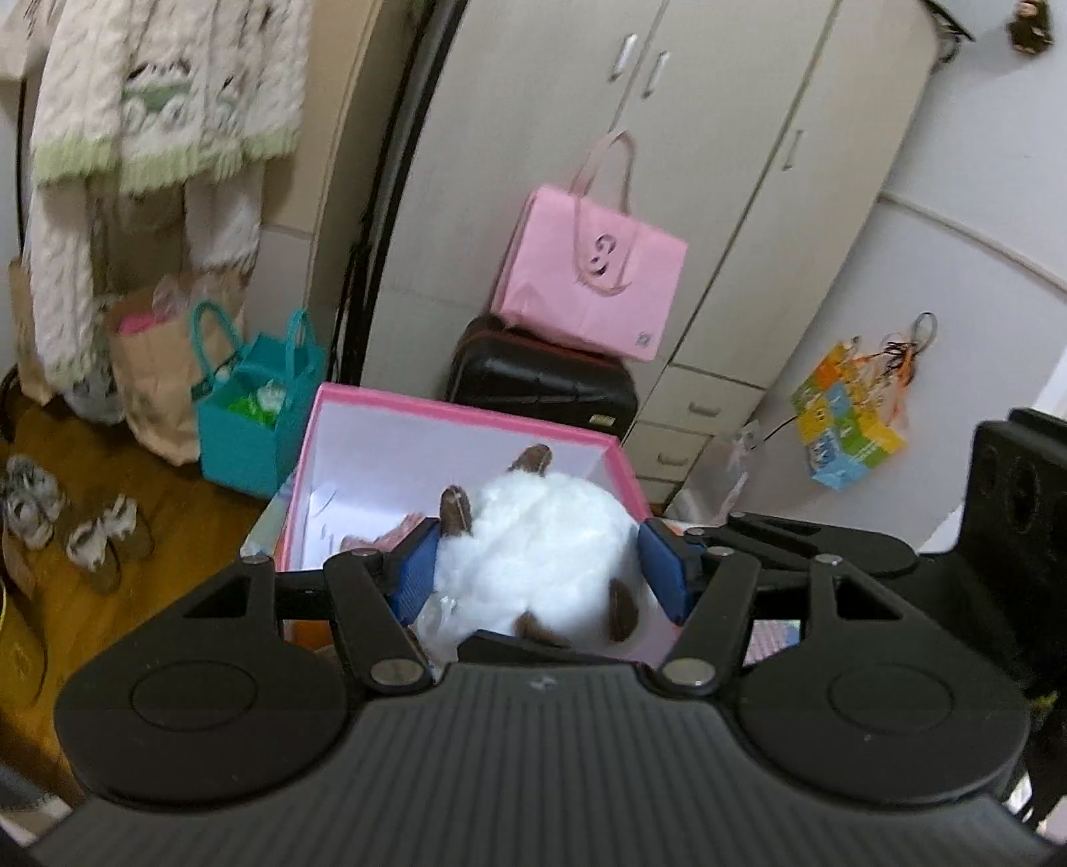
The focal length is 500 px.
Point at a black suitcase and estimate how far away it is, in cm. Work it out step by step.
Location: (505, 371)
Opposite edges: (454, 355), (635, 394)
Size in the image = √((635 − 454)² + (394 − 355)²) = 185 px
Actual size ≈ 35.4 cm
Depth = focal length × actual size / size in the image = 500 × 35.4 / 185 = 95.7 cm
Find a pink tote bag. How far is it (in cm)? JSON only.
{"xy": [587, 278], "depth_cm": 89.0}
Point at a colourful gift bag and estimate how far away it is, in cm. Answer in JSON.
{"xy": [846, 437], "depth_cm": 85.6}
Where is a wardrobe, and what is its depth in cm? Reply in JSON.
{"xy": [768, 115], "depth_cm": 82.4}
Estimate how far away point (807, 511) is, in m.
1.051
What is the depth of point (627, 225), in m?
0.886
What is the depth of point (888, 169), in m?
0.903
